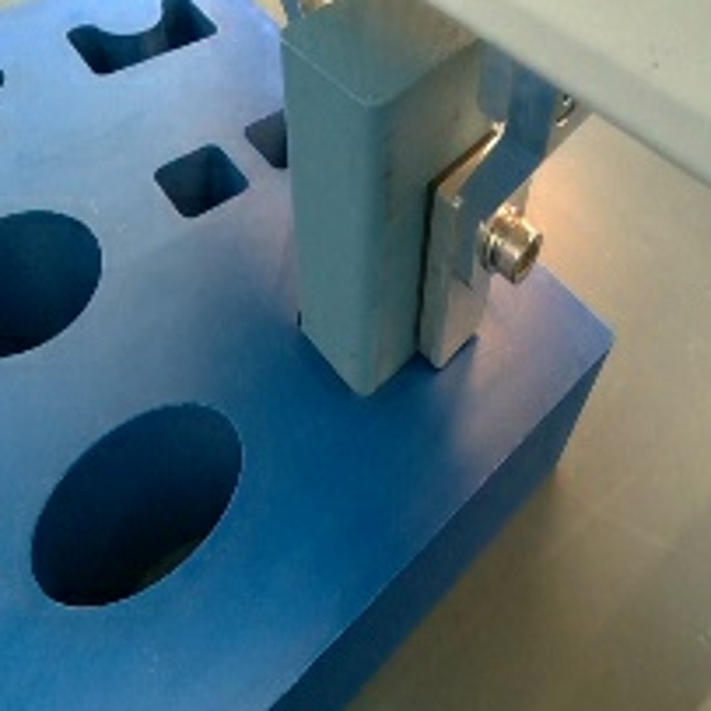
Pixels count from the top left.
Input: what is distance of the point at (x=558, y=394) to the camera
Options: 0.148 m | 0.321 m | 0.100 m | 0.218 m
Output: 0.148 m
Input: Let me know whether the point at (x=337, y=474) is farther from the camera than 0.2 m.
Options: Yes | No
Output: No
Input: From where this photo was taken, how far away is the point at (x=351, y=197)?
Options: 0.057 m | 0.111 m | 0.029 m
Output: 0.111 m
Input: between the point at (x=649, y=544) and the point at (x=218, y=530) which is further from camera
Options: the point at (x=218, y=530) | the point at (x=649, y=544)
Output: the point at (x=649, y=544)
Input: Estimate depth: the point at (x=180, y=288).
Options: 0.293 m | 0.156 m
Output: 0.156 m
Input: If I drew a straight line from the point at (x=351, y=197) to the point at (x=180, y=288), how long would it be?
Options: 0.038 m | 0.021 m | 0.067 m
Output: 0.067 m
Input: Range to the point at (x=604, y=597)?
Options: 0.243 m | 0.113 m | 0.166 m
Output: 0.166 m
